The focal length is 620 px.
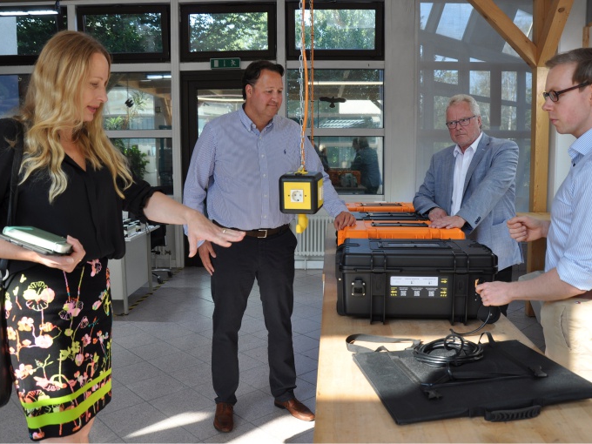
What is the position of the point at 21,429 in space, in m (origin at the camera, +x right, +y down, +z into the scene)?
(-1.37, 1.03, 3.12)

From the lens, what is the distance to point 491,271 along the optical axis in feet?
6.63

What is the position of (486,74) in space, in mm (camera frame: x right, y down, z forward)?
(2106, -1634, 6839)

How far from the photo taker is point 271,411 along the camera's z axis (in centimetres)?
327

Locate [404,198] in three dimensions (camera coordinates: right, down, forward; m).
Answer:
(1.28, -0.27, 7.33)

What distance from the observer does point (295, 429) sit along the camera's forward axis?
306 cm

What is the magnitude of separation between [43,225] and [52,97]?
36 cm

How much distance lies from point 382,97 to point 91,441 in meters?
5.47

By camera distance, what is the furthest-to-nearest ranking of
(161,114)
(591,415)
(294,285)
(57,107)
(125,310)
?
1. (161,114)
2. (294,285)
3. (125,310)
4. (57,107)
5. (591,415)

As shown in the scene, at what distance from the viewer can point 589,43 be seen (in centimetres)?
521

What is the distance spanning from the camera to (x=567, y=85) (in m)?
1.76

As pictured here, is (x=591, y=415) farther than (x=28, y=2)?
No

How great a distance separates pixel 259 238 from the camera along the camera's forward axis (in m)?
2.97

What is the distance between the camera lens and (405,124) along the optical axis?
7233mm

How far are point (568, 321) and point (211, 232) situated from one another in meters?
1.10

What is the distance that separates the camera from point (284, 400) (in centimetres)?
326

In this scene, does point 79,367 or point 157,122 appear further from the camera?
point 157,122

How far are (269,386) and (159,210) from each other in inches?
73.3

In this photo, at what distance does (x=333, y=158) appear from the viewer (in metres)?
7.55

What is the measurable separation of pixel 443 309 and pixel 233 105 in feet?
19.2

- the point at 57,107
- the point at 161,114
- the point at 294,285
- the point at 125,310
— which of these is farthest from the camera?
the point at 161,114

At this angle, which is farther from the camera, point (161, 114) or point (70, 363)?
point (161, 114)

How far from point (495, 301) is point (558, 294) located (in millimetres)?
178
